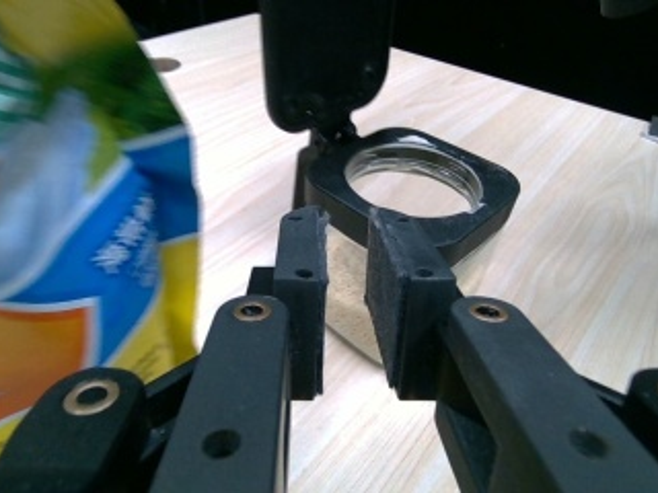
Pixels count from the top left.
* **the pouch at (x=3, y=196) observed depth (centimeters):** 6.7
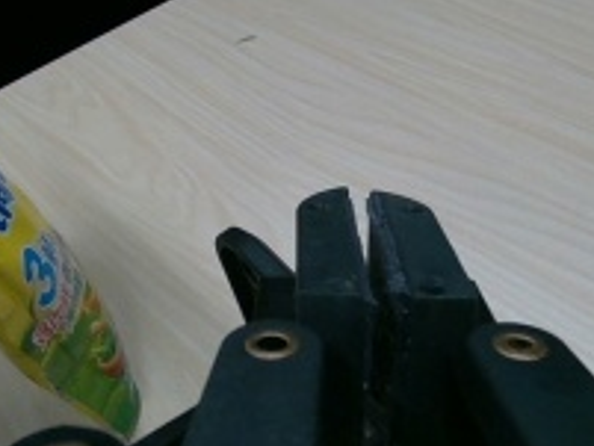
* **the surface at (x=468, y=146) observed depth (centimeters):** 37.0
